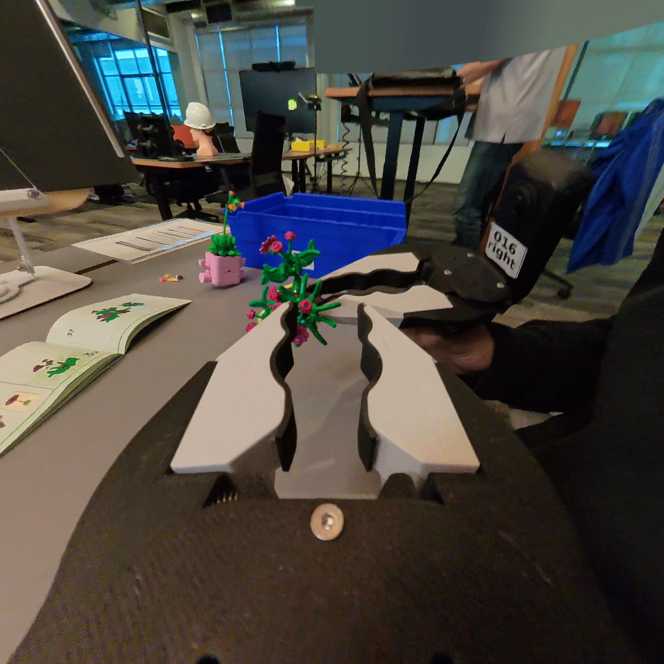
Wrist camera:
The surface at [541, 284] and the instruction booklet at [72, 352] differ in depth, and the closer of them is the instruction booklet at [72, 352].
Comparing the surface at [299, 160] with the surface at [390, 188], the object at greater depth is the surface at [299, 160].
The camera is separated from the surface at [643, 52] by 4.05 meters.
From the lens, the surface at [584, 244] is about 1.57 meters away.
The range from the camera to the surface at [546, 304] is 1.82 meters.
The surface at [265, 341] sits 0.10 meters from the camera.
